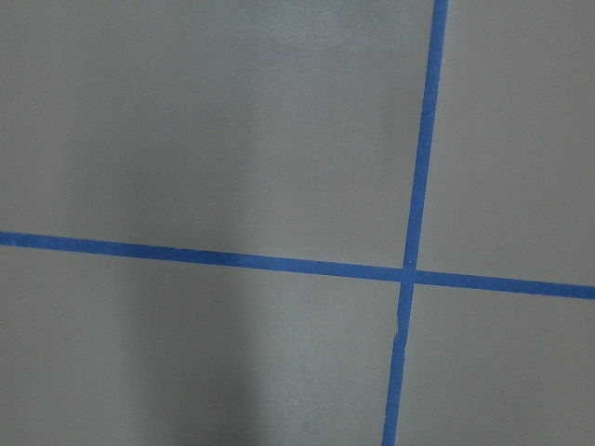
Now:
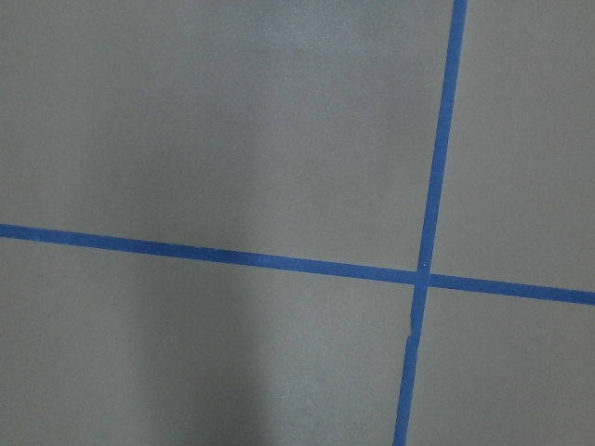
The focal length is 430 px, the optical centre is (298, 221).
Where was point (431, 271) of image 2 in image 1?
[417, 268]
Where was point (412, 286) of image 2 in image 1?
[398, 284]
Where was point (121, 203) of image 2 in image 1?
[99, 205]
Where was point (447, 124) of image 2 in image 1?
[431, 116]
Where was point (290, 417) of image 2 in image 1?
[277, 418]
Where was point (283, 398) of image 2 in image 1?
[269, 399]
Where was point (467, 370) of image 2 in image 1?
[455, 367]
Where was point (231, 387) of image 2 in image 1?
[216, 390]
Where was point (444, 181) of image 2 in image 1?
[429, 176]
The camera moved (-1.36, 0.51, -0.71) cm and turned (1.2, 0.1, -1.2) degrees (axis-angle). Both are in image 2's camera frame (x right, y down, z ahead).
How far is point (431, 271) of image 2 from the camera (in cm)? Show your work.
In image 1: (417, 268)
Lens distortion: small
With the camera's turn undone = (417, 268) rotated by (-1.2, -0.1, 1.2) degrees = (415, 280)
Shift in x = 415 - 431 = -16 px
Pixels from centre = 415 - 298 = 117 px
Depth = (focal length * move right - pixels from centre * move ahead) / shift = (430 * (-1.36) - 117 * (-0.71)) / (-16) = (-584.8 - (-83.07)) / (-16) = -501.73 / (-16) = 31.4 cm
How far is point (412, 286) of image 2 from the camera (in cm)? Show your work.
In image 1: (398, 284)
Lens distortion: small
With the camera's turn undone = (398, 284) rotated by (-1.2, -0.1, 1.2) degrees = (396, 295)
Shift in x = 396 - 412 = -16 px
Pixels from centre = 396 - 298 = 98 px
Depth = (focal length * move right - pixels from centre * move ahead) / shift = (430 * (-1.36) - 98 * (-0.71)) / (-16) = (-584.8 - (-69.58)) / (-16) = -515.22 / (-16) = 32.2 cm
